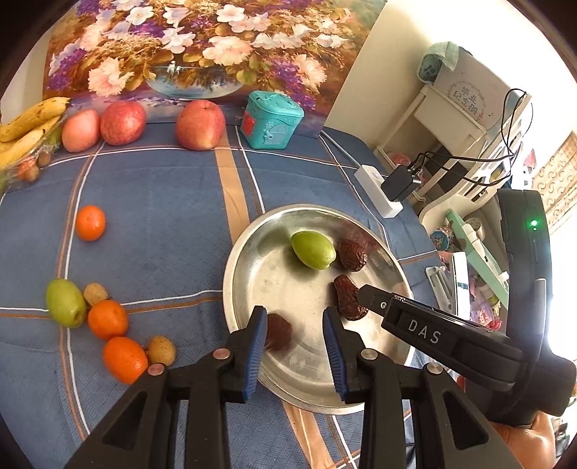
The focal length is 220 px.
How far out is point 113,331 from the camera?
11.8cm

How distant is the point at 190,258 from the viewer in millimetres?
196

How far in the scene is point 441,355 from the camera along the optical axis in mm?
69

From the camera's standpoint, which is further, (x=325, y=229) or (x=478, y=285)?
(x=478, y=285)

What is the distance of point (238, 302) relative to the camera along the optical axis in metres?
0.177

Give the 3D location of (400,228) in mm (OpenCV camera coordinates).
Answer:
(204, -47, 379)

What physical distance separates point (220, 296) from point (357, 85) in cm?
52.7

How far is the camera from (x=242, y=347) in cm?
7.9

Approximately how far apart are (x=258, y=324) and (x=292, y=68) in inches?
15.78

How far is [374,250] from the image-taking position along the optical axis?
11.03 inches

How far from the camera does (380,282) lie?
276mm

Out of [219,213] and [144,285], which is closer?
[144,285]

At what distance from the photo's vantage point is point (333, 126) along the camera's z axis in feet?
1.637

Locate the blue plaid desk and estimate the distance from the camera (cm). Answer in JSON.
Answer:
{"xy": [162, 217], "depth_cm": 20.1}

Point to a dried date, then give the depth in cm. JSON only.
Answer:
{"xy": [280, 332], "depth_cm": 19.7}

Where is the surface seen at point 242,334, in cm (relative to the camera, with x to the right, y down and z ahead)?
(-2.1, 3.4, 8.8)

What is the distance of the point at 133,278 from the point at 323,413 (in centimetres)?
20.0

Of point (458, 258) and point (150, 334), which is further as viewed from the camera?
point (458, 258)

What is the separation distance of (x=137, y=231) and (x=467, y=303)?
1.671 ft
